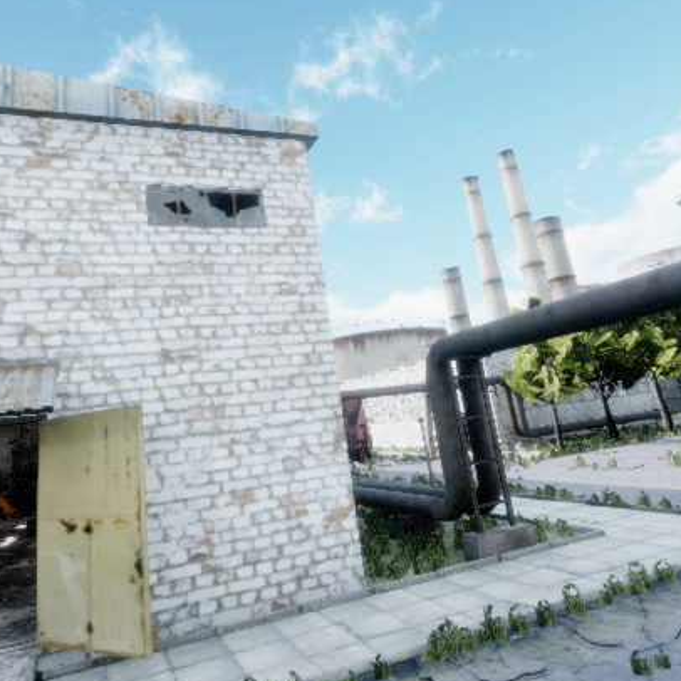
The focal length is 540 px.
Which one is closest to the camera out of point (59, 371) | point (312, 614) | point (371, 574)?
point (59, 371)

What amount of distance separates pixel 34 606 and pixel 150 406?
5.53 m

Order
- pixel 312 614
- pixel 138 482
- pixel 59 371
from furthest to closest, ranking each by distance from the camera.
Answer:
pixel 312 614, pixel 59 371, pixel 138 482

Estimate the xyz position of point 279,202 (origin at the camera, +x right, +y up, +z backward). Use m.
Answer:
(-1.61, 3.60, -13.39)

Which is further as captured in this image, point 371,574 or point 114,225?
point 371,574

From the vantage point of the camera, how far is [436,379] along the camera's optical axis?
14671 mm

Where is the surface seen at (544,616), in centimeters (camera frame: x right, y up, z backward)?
(325, -440, -969)

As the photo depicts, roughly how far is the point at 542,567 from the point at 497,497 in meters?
2.24

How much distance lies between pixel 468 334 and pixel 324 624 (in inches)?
270

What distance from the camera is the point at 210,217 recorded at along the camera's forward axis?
683 inches

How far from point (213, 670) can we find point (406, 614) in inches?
143

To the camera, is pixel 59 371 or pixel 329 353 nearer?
pixel 59 371

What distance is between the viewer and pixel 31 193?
1084cm

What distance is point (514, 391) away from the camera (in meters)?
41.7

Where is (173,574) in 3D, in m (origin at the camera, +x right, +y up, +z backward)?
(-3.33, -4.52, -10.93)

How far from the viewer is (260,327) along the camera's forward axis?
41.3 feet

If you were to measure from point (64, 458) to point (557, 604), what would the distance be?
9.12 m

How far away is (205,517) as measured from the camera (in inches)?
447

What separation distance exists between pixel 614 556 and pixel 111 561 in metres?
10.7

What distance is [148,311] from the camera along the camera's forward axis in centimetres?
1153

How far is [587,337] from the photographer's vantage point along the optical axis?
37.5m

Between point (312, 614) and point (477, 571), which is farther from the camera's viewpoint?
point (477, 571)

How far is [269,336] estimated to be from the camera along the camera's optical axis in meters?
12.6
